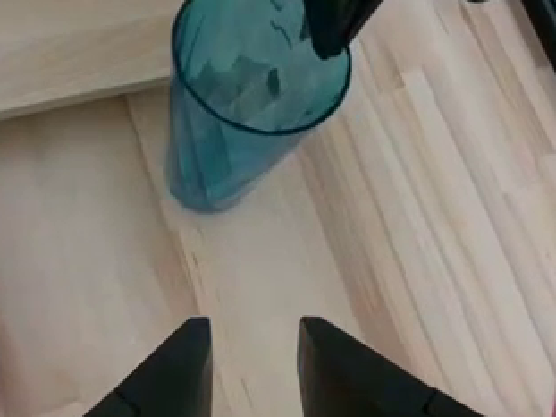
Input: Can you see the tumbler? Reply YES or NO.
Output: YES.
